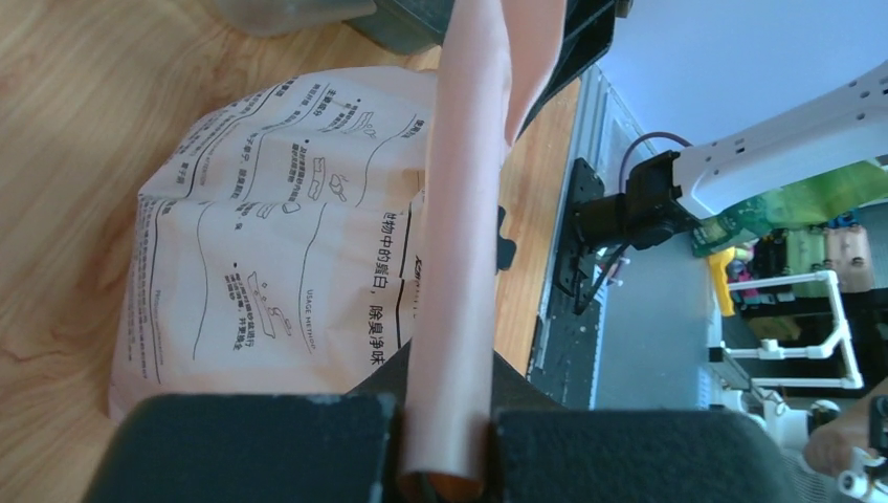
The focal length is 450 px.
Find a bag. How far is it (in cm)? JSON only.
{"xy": [849, 256], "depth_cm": 321.7}
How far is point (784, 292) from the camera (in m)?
3.420
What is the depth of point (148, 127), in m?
0.267
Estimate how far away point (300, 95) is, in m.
0.228
